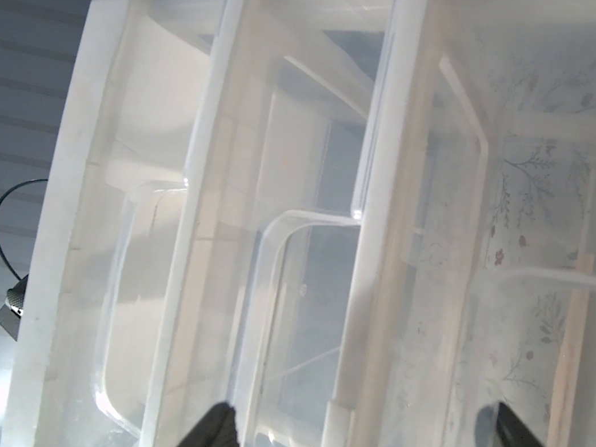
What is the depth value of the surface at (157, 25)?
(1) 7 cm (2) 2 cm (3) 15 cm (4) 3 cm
(3) 15 cm

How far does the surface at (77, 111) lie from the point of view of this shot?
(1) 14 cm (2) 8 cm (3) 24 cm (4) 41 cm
(1) 14 cm

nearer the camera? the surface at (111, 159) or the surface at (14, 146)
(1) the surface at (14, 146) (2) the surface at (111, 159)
(2) the surface at (111, 159)

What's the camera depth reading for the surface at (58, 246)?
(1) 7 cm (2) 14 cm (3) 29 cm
(2) 14 cm

